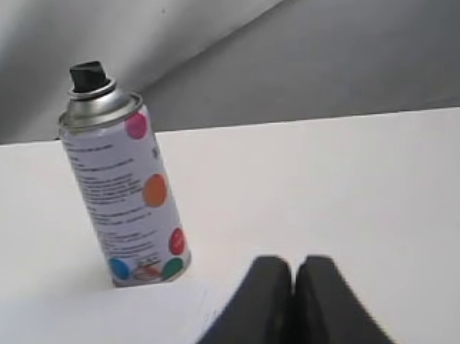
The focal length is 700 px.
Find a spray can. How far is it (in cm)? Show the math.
Position in the image: (107, 139)
Endpoints: (84, 62), (153, 282)
Apparent size = √((153 − 84)² + (282 − 62)²) = 231 px
Actual size ≈ 16.1 cm
Depth = focal length × actual size ÷ apparent size = 700 × 16.1 ÷ 231 = 48.8 cm
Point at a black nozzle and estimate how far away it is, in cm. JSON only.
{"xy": [89, 76], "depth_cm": 46.2}
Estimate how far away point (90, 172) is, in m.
0.467
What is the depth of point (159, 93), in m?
1.051
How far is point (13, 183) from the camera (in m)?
0.728
